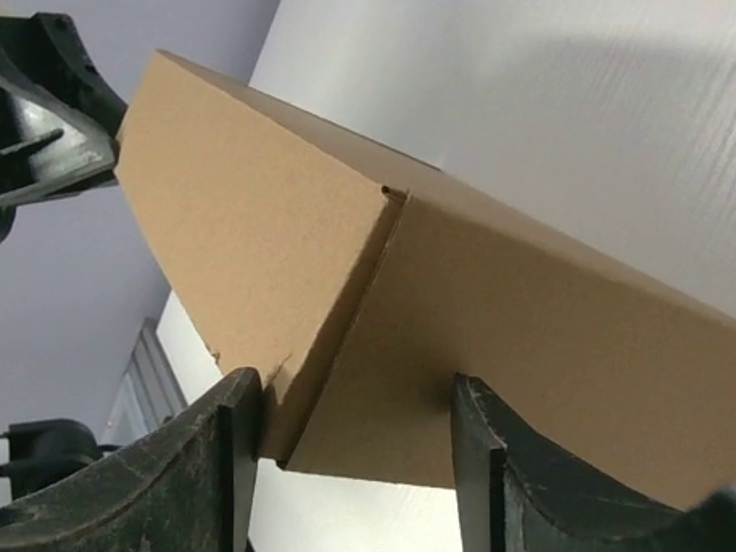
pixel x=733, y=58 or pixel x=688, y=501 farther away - pixel x=733, y=58
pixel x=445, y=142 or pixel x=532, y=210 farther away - pixel x=445, y=142
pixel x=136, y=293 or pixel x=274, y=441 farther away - pixel x=136, y=293
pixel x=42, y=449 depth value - 54 cm
